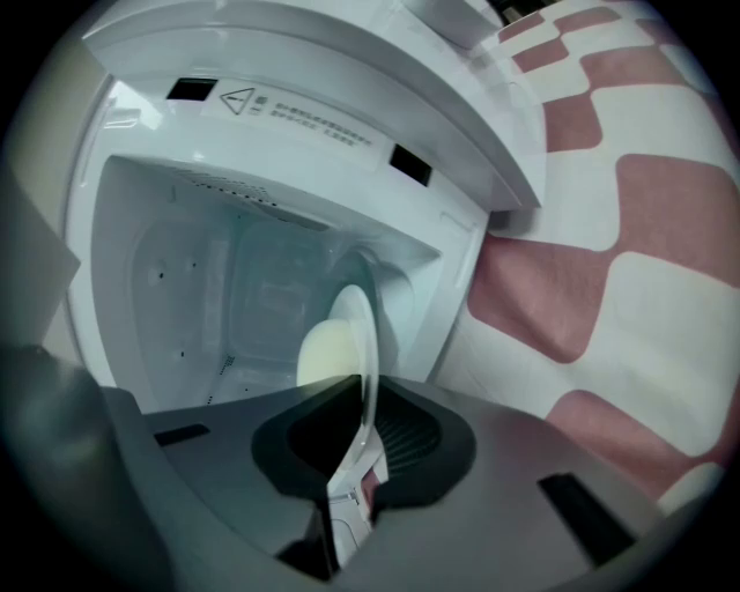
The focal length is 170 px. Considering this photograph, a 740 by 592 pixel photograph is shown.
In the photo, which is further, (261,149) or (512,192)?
(512,192)

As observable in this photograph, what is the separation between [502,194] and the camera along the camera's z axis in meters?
0.075

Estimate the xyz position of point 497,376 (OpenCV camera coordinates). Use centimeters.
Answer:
(7.9, 5.3, 8.8)

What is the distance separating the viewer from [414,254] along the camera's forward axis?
105 mm

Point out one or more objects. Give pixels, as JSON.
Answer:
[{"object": "plate", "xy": [357, 335]}]

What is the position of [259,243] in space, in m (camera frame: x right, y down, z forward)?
(-0.183, -0.079, 0.253)

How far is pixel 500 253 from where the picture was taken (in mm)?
103

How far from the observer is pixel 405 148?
2.57 inches

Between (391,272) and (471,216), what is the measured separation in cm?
6.5

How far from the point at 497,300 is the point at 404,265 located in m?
0.067

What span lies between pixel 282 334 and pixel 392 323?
0.920 ft

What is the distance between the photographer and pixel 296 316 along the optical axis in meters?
0.317

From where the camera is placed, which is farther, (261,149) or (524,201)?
(524,201)

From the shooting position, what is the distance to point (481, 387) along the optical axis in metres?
0.095

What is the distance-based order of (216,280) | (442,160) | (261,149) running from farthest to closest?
1. (216,280)
2. (442,160)
3. (261,149)

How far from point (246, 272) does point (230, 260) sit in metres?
0.033

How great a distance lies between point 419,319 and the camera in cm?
9.9

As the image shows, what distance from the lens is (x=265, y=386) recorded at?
0.909 feet
